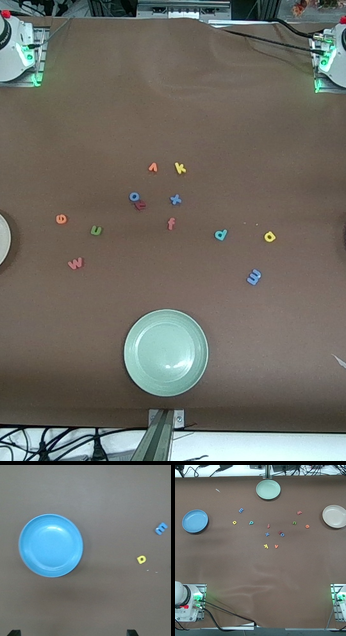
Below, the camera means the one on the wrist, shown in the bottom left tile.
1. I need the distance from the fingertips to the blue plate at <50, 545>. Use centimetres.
43.9
